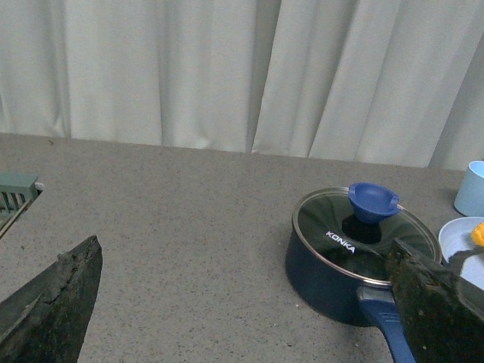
**Question:** What would it take, sideways and vertically, for the arm to point at the pot near (330, 271)? I need it in mm. No need to be exact.
**Answer:** Right by 120 mm; down by 195 mm

**Question:** What's the forward offset of the pot near (330, 271) from the fingertips along the tool axis? I need it in mm. No need to be exact.
**Answer:** Roughly 192 mm

